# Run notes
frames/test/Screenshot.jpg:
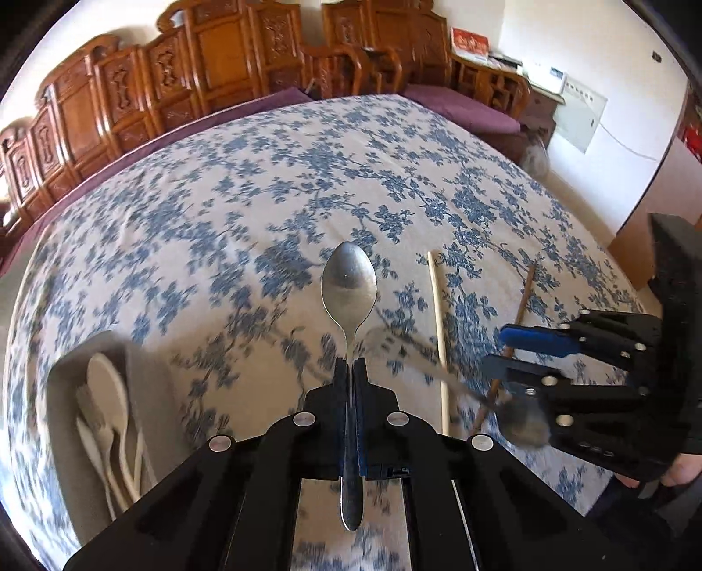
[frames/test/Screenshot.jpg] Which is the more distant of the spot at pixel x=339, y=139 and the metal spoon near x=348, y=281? The spot at pixel x=339, y=139
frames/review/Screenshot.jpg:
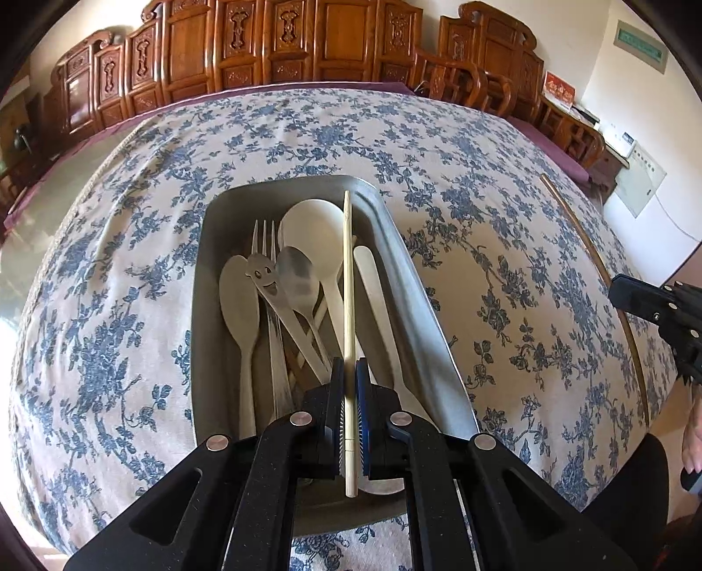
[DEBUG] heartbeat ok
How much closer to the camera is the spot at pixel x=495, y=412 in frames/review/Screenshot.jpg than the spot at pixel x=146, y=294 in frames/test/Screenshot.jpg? 56 millimeters
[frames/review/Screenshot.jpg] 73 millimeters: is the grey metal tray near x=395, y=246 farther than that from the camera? Yes
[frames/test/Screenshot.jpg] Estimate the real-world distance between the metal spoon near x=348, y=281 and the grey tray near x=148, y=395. 149 millimeters
